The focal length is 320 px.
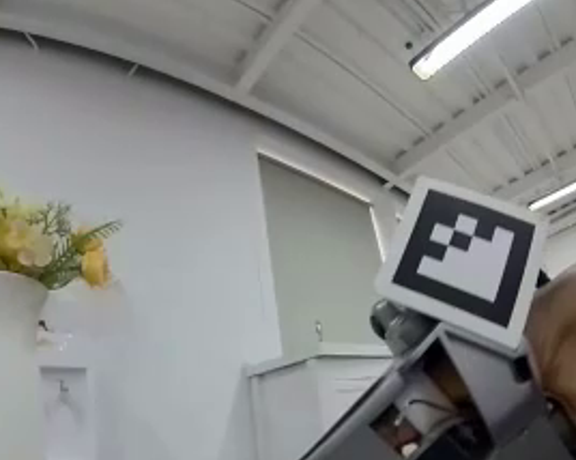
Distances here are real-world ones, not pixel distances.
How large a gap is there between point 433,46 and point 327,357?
7.033ft

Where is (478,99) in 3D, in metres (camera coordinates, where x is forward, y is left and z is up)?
(2.894, -1.791, 1.315)

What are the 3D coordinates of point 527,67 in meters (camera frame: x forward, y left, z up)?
(2.554, -2.134, 1.582)

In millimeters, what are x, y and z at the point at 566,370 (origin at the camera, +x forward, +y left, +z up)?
(118, -135, -60)

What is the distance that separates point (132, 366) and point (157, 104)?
1.708m

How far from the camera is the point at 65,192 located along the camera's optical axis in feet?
4.650

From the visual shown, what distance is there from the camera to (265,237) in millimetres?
2095

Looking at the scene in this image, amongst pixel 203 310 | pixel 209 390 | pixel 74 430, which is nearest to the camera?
pixel 74 430

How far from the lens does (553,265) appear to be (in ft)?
14.043

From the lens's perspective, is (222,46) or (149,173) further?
(222,46)

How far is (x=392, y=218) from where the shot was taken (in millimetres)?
3479

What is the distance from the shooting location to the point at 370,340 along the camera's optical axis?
7.786ft

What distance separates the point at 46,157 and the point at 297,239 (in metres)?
1.670

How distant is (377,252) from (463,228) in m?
3.073

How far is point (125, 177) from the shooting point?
5.494ft

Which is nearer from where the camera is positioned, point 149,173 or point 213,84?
point 149,173

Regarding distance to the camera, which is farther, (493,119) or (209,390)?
(493,119)

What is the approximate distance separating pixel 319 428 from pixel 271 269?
1.155 meters

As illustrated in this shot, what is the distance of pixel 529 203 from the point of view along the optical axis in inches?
159.07

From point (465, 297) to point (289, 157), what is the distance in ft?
8.931

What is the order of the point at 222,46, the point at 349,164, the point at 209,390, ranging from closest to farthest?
1. the point at 209,390
2. the point at 222,46
3. the point at 349,164

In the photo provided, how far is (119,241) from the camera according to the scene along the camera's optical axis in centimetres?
146.0

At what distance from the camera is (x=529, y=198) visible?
4.145m
